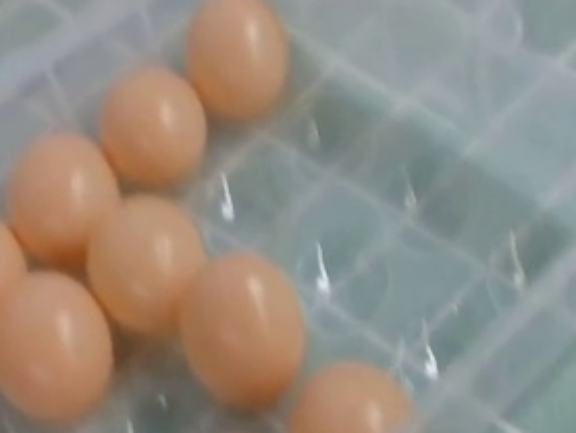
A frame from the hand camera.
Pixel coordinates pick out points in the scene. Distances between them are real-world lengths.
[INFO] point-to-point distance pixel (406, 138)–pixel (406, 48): 4.1cm.
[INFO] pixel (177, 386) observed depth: 45.0cm.
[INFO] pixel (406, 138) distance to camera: 51.1cm.
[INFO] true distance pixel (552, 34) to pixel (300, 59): 10.7cm.
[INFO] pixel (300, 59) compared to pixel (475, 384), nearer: Pixel (475, 384).
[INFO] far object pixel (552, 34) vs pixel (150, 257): Pixel (552, 34).
